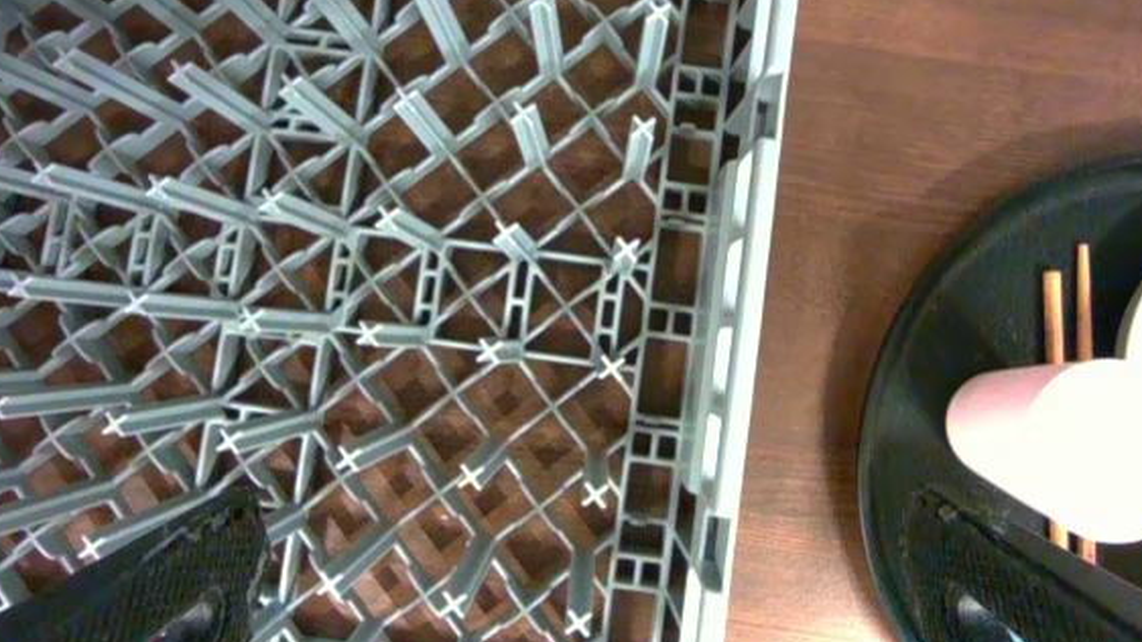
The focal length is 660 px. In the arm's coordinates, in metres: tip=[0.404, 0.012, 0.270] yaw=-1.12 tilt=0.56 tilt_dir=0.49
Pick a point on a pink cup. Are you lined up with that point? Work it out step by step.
Pink cup: pixel (1075, 439)
Where the gripper would land: (597, 403)
Error right in the image ≈ 0.205 m
Error up in the image ≈ -0.008 m
Image right, in the arm's axes = (cos(yaw), sin(yaw)) = (cos(-1.12), sin(-1.12)) = (0.436, -0.900)
Image up, in the arm's axes = (-sin(yaw), cos(yaw)) = (0.900, 0.436)
Move = error right · image right + error up · image up = 0.205 · (0.436, -0.900) + (-0.008) · (0.900, 0.436) = (0.082, -0.188) m
Goal = tip + move = (0.404, 0.012) + (0.082, -0.188) = (0.486, -0.176) m
Distance to move = √(0.082² + (-0.188)²) = 0.205 m
Lined up (within 0.02 m)? 0.205 ≥ 0.02, so no
